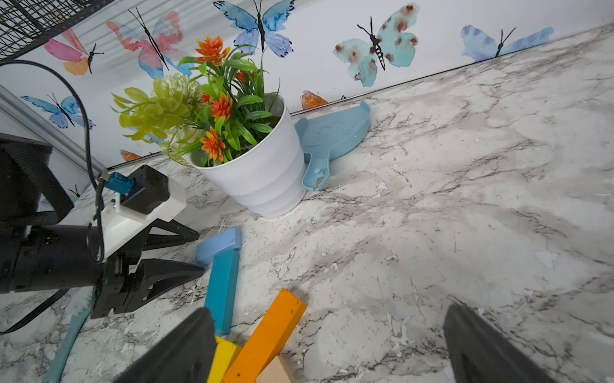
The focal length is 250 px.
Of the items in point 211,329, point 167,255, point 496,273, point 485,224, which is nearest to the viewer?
point 211,329

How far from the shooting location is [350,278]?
25.6 centimetres

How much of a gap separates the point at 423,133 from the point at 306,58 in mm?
262

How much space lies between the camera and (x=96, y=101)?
0.58 meters

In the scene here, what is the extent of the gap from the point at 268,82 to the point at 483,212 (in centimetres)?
43.6

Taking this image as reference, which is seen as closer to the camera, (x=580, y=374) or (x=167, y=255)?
(x=580, y=374)

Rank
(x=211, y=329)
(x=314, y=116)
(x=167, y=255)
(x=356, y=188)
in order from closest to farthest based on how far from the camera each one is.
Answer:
(x=211, y=329), (x=356, y=188), (x=167, y=255), (x=314, y=116)

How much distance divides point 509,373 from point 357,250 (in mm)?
212

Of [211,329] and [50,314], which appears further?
[50,314]

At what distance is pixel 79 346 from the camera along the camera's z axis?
0.35 meters

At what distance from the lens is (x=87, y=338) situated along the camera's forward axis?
0.35m

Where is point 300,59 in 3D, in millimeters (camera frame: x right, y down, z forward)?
(-11, -237, 467)

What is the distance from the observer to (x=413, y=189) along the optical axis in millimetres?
289

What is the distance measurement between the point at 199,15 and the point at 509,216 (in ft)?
1.74

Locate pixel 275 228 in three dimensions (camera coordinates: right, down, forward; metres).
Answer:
(-0.040, 0.046, 0.339)

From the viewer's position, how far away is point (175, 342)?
3.23 inches

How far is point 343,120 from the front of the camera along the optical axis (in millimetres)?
426

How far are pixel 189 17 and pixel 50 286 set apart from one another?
0.41 metres

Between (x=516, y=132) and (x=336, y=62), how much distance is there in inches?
12.37

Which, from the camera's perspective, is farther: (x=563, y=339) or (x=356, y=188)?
(x=356, y=188)

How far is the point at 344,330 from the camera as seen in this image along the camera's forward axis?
0.23m

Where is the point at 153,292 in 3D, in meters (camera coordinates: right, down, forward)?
(-0.172, 0.107, 0.298)

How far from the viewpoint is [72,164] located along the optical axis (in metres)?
0.70
